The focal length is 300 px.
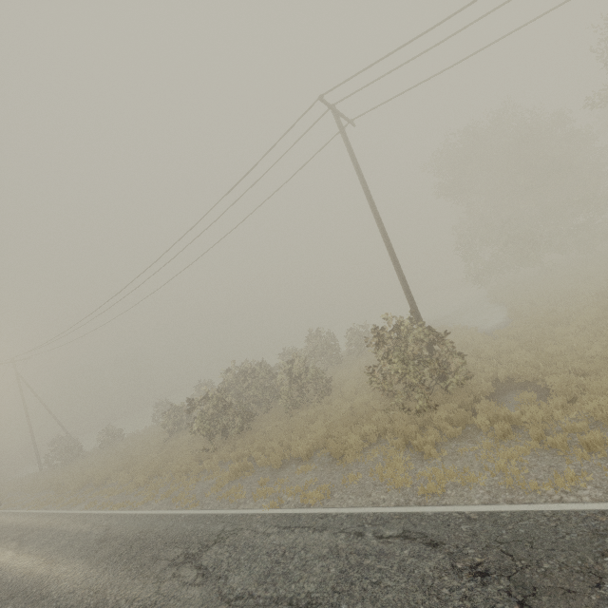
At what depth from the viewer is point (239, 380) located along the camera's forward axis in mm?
19078

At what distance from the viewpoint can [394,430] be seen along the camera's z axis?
31.0 ft

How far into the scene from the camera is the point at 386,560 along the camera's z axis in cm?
528

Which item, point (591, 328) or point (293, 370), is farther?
point (293, 370)

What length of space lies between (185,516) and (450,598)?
8492 millimetres

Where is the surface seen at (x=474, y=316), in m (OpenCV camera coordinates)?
(14.02, 1.05, 25.00)

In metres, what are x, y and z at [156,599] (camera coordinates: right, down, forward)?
(-3.13, 6.26, 6.43)

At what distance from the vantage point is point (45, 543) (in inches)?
466

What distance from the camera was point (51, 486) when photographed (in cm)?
2119

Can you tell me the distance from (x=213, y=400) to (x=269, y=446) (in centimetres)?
418

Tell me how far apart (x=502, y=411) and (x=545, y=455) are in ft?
5.60

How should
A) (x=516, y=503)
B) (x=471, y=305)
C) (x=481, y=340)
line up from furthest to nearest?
(x=471, y=305), (x=481, y=340), (x=516, y=503)

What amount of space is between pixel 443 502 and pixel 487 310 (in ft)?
76.1

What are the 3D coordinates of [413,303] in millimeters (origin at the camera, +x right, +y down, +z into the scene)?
(4196, -18, 11625)

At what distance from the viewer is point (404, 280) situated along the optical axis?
1170cm

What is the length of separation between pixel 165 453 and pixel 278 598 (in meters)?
15.2

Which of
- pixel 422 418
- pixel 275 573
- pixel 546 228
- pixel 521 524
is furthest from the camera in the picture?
pixel 546 228

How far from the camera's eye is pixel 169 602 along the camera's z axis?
621cm

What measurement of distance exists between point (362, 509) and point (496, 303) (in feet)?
84.1

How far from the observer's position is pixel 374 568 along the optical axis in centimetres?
519

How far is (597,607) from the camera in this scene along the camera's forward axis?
354 centimetres

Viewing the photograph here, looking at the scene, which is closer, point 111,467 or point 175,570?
point 175,570

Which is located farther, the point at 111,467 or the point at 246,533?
the point at 111,467
